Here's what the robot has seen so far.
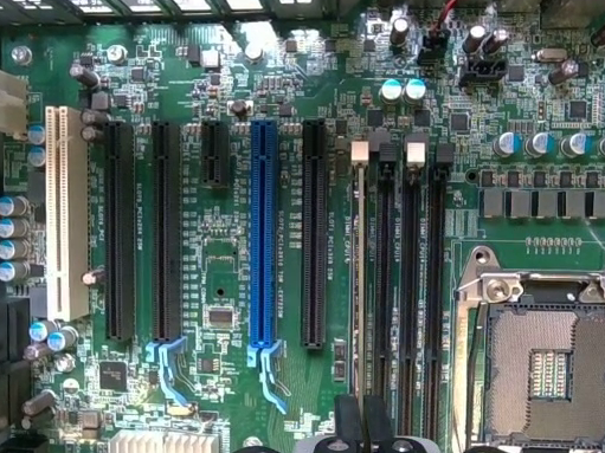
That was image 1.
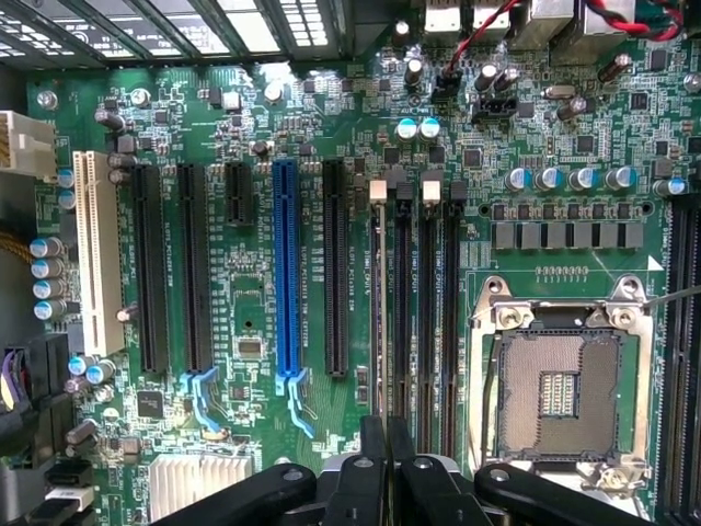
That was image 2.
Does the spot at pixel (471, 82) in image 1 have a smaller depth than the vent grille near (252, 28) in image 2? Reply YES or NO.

NO

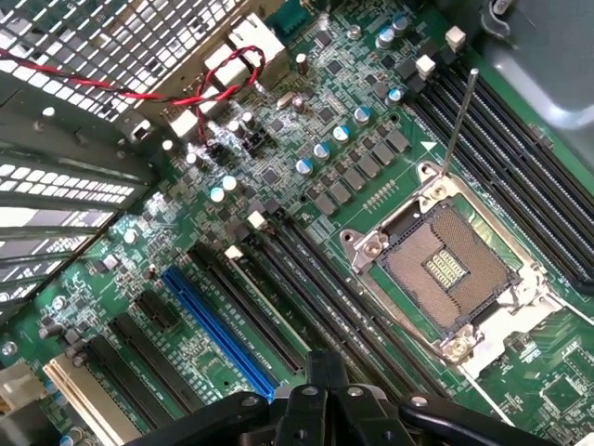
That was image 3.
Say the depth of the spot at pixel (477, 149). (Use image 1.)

0.184 m

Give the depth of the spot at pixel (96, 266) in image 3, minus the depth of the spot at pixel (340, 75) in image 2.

0.030 m

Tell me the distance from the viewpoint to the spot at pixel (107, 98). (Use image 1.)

0.199 m

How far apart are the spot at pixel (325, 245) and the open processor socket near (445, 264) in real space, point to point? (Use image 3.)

0.066 m

